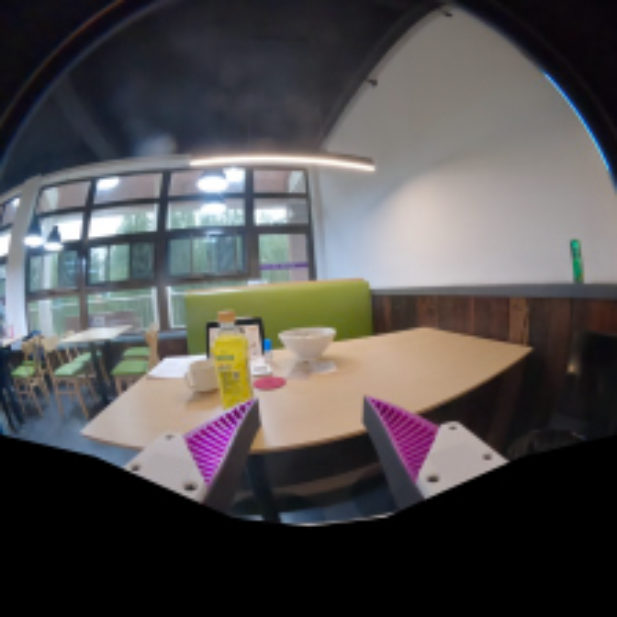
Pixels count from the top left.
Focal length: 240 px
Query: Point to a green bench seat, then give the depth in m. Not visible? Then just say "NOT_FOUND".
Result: (326, 301), 1.67m
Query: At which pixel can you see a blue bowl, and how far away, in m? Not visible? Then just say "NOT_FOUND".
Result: NOT_FOUND
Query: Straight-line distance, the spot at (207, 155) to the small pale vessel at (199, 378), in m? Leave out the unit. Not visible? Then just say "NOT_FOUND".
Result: 1.27
